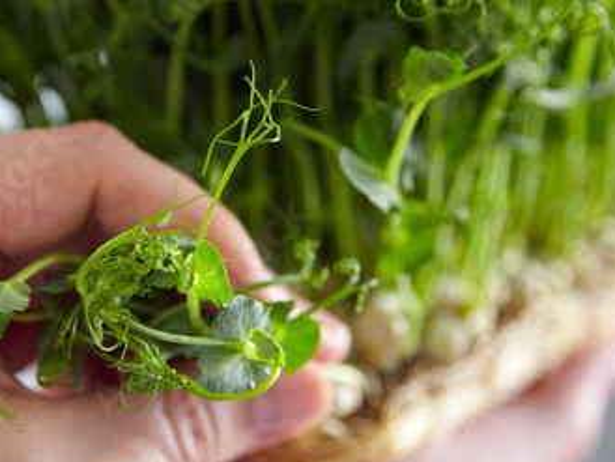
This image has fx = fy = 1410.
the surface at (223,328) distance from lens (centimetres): 29.3
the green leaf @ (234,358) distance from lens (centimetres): 29.8
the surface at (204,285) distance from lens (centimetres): 29.3
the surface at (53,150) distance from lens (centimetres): 35.7
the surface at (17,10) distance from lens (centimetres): 42.1
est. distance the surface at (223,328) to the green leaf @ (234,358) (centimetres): 0.8
